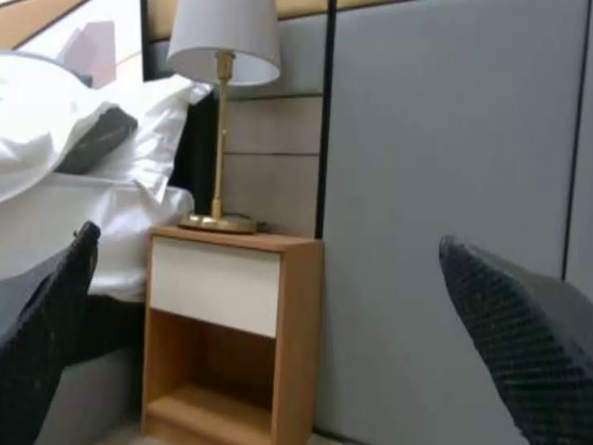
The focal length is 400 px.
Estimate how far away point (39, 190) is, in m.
0.782
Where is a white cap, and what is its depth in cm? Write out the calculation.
Location: (227, 11)
Endpoints: (175, 22), (277, 22)
Apparent size = 277 - 175 = 102 px
Real size ≈ 25.6 cm
Distance = focal length · real size / apparent size = 400 · 25.6 / 102 = 100.4 cm
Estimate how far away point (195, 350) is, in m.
1.224
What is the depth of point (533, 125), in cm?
87.2
